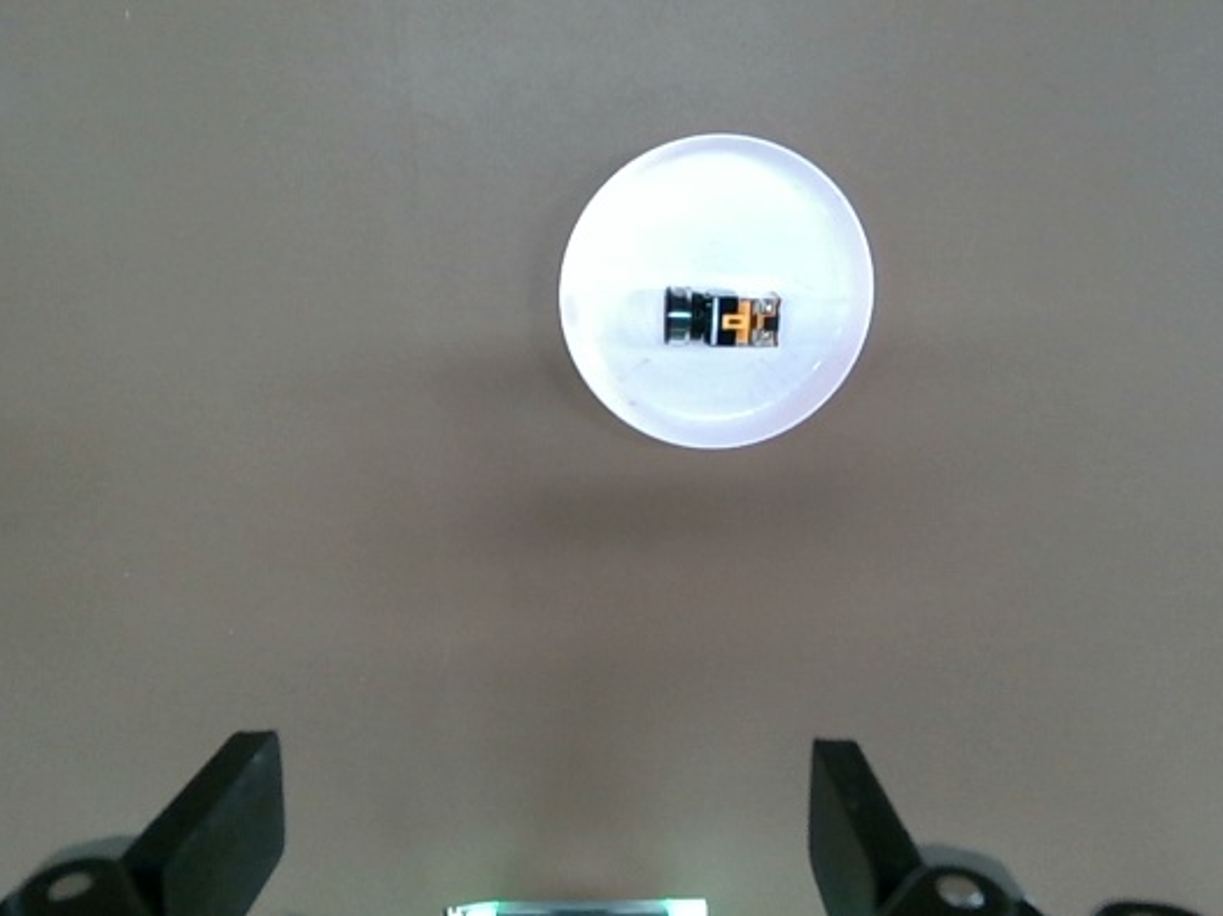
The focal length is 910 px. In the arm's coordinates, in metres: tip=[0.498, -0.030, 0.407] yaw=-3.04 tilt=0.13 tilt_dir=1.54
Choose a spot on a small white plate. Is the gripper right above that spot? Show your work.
Small white plate: pixel (681, 395)
Where the gripper would land: (600, 368)
Offset right in the image ≈ 0.050 m
Offset up in the image ≈ -0.019 m
Image right, in the arm's axes = (cos(yaw), sin(yaw)) = (cos(-3.04), sin(-3.04)) = (-0.995, -0.101)
Image up, in the arm's axes = (-sin(yaw), cos(yaw)) = (0.101, -0.995)
Move = offset right × image right + offset up × image up = 0.050 × (-0.995, -0.101) + (-0.019) × (0.101, -0.995) = (-0.052, 0.014) m
Goal = tip + move = (0.498, -0.030) + (-0.052, 0.014) = (0.446, -0.016) m
Distance to move = √((-0.052)² + 0.014²) = 0.054 m
Lined up (within 0.02 m)? 0.054 ≥ 0.02, so no
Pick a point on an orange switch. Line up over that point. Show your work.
Orange switch: pixel (720, 320)
Where the gripper would land: (600, 368)
Offset right in the image ≈ 0.071 m
Offset up in the image ≈ 0.032 m
Image right, in the arm's axes = (cos(yaw), sin(yaw)) = (cos(-3.04), sin(-3.04)) = (-0.995, -0.101)
Image up, in the arm's axes = (-sin(yaw), cos(yaw)) = (0.101, -0.995)
Move = offset right × image right + offset up × image up = 0.071 × (-0.995, -0.101) + 0.032 × (0.101, -0.995) = (-0.067, -0.039) m
Goal = tip + move = (0.498, -0.030) + (-0.067, -0.039) = (0.431, -0.069) m
Distance to move = √((-0.067)² + (-0.039)²) = 0.078 m
Lined up before the move (within 0.02 m)? 0.078 ≥ 0.02, so no
